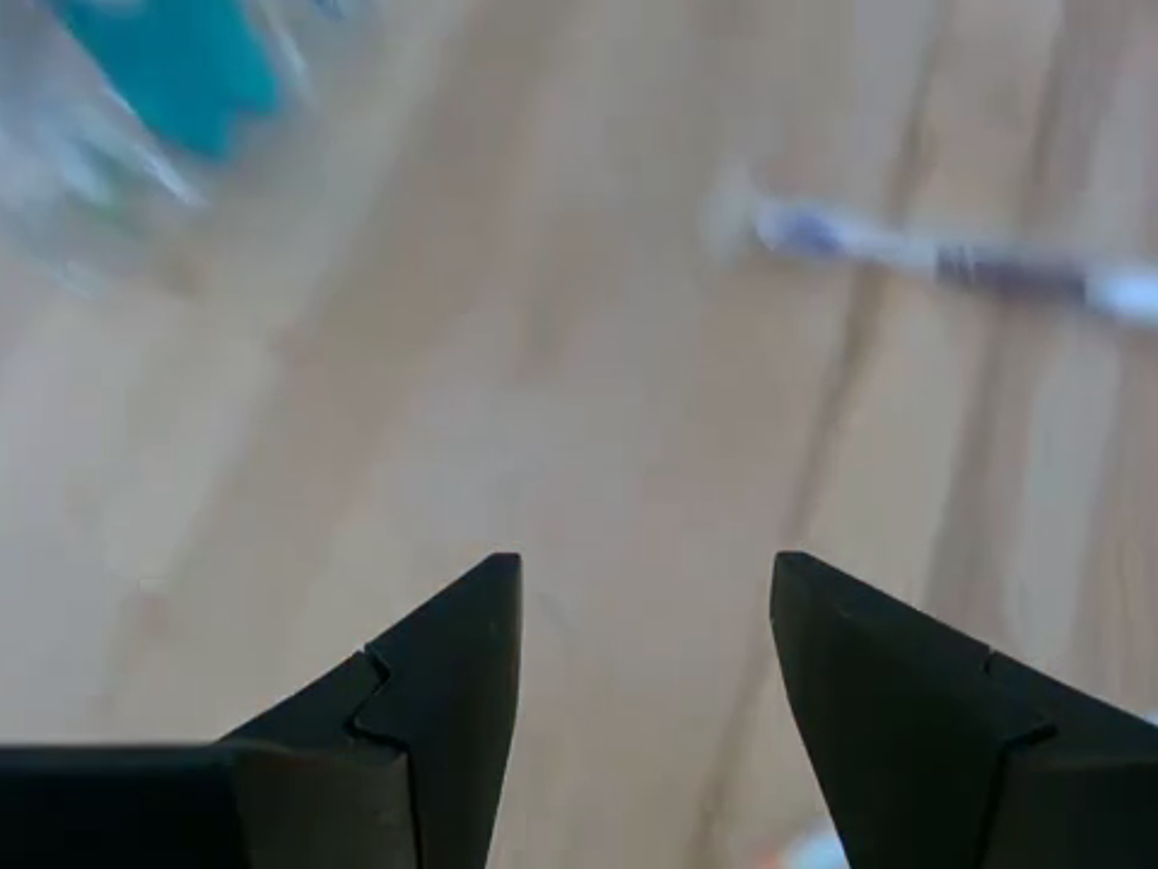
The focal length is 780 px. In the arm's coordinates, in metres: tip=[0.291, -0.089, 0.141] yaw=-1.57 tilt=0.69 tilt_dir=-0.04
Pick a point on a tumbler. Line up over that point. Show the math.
Tumbler: at (80, 97)
Spot straight below the gripper: (589, 657)
Gap right in the image ≈ -0.191 m
Gap up in the image ≈ 0.200 m
Image right, in the arm's axes = (cos(yaw), sin(yaw)) = (cos(-1.57), sin(-1.57)) = (0.001, -1.000)
Image up, in the arm's axes = (-sin(yaw), cos(yaw)) = (1.000, 0.001)
Move = gap right × image right + gap up × image up = -0.191 × (0.001, -1.000) + 0.200 × (1.000, 0.001) = (0.200, 0.191) m
New position = tip + move = (0.291, -0.089) + (0.200, 0.191) = (0.491, 0.102) m
Length of the move = √(0.200² + 0.191²) = 0.277 m
Lined up already (within 0.02 m)? 0.277 ≥ 0.02, so no
